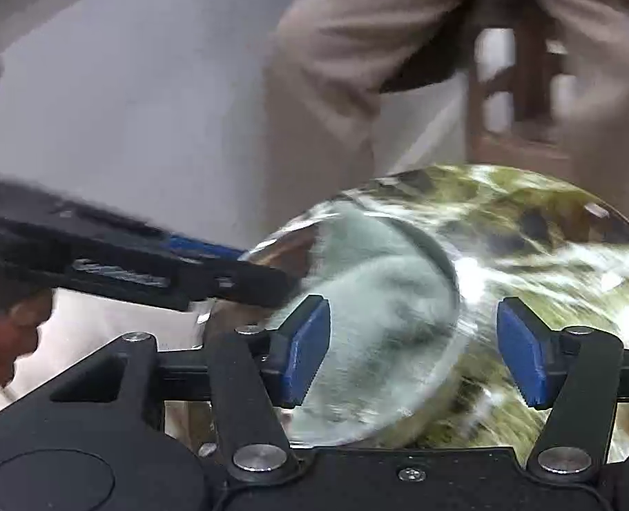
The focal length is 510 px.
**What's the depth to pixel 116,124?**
696 mm, roughly.

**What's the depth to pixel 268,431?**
69 mm, roughly.

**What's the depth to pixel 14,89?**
569 mm, roughly.

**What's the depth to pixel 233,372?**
87 mm, roughly.

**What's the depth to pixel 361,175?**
828 mm, roughly.

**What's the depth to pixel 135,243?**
184 mm, roughly.

